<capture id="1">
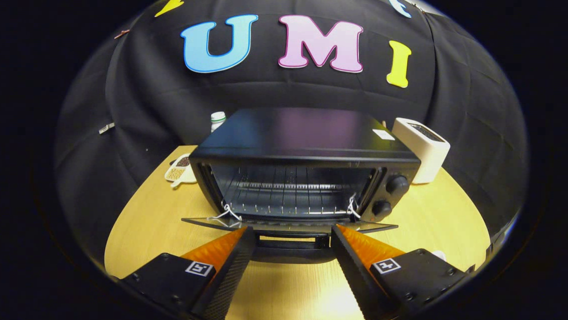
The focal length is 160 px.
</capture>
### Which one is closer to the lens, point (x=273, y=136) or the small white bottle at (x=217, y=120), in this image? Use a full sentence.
Weighing point (x=273, y=136) against the small white bottle at (x=217, y=120) for camera distance, the nearer is point (x=273, y=136).

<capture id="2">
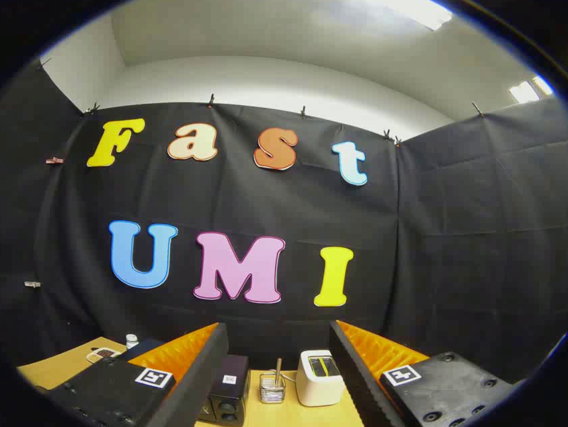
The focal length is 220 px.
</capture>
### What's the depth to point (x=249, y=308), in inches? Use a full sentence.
The camera depth at point (x=249, y=308) is 31.5 in.

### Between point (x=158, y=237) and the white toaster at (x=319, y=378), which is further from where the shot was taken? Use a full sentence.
From the camera's viewpoint, the farther of the white toaster at (x=319, y=378) and point (x=158, y=237) is point (x=158, y=237).

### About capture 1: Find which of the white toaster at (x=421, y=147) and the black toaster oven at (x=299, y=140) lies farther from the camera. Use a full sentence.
Comparing the white toaster at (x=421, y=147) with the black toaster oven at (x=299, y=140), the object at greater depth is the white toaster.

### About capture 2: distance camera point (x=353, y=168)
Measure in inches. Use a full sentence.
From the lens, point (x=353, y=168) is about 43.2 in away.

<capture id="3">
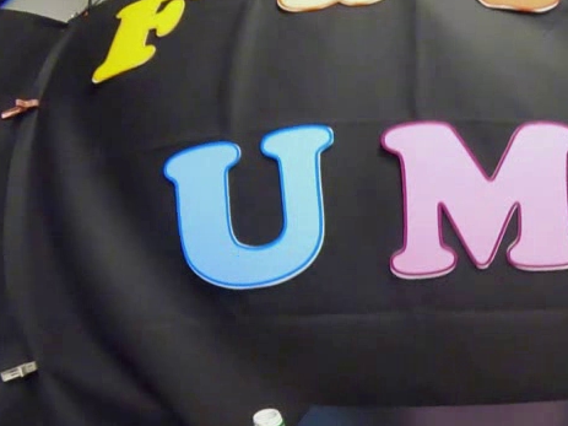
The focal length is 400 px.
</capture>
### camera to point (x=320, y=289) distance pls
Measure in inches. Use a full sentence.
The range from the camera to point (x=320, y=289) is 25.8 in.

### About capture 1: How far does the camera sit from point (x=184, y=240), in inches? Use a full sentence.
Along the camera's viewing axis, point (x=184, y=240) is 9.9 in out.

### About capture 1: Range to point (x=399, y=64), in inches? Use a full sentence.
Relative to the camera, point (x=399, y=64) sits at a depth of 19.2 in.

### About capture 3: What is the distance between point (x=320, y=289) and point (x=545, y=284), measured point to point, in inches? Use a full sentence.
Measured in 3D, the distance from point (x=320, y=289) to point (x=545, y=284) is 15.1 in.

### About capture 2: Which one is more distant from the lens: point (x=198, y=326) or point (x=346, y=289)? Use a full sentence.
Comparing point (x=346, y=289) and point (x=198, y=326), the more distant object is point (x=346, y=289).

